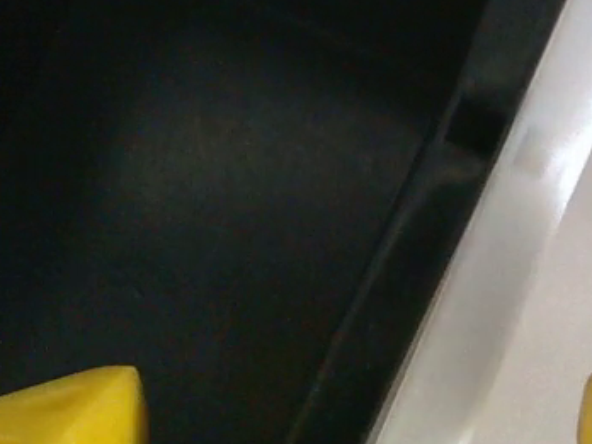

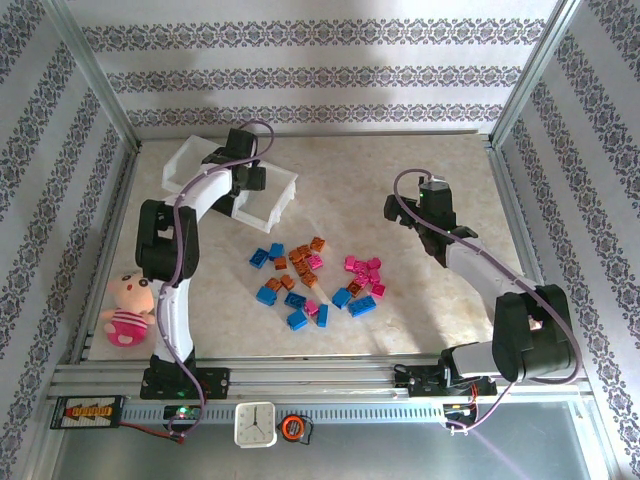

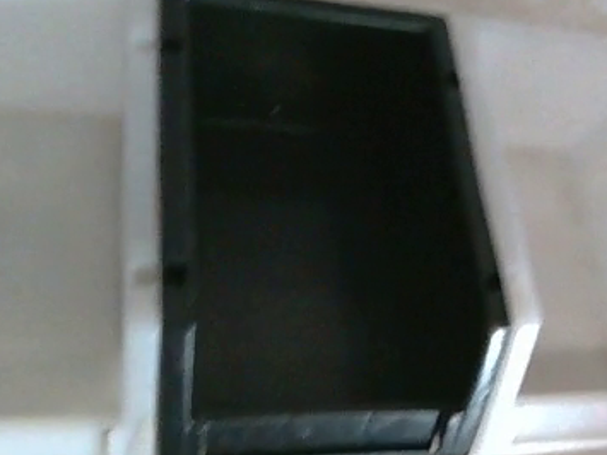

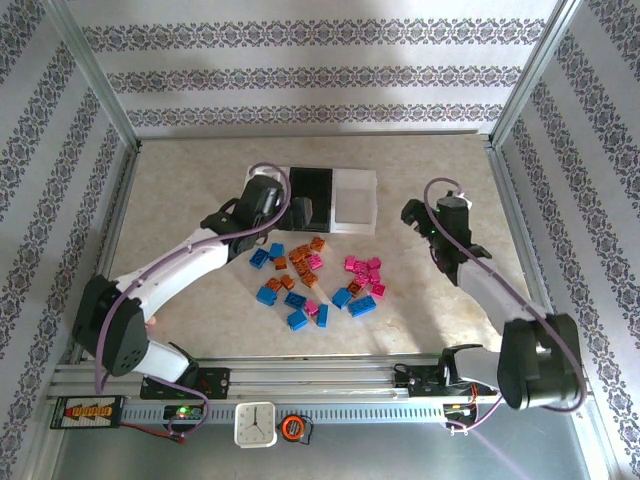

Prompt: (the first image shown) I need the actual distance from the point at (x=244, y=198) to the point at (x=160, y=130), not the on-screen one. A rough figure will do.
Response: Close to 3 centimetres.

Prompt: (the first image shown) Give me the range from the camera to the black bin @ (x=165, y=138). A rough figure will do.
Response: Roughly 18 centimetres.

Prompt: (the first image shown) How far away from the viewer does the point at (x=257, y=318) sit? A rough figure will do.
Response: About 17 centimetres from the camera.

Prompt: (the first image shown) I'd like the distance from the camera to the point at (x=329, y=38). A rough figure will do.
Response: 17 centimetres from the camera.

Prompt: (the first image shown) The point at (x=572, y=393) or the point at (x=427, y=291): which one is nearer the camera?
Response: The point at (x=427, y=291) sits closer.

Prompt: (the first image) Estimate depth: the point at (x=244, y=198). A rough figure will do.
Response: Approximately 17 centimetres.

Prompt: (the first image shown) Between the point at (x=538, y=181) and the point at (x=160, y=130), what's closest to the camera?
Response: The point at (x=538, y=181) is closer to the camera.

